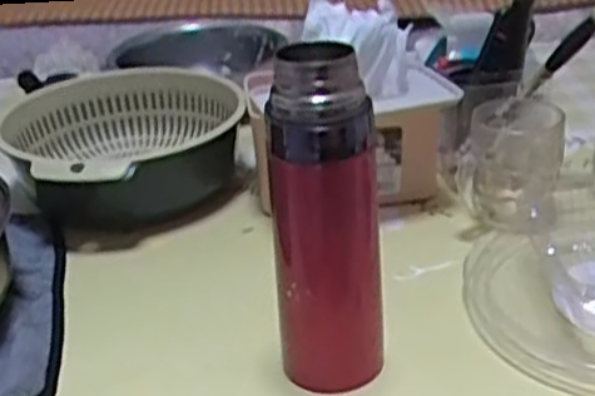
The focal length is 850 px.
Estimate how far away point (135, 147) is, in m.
0.754
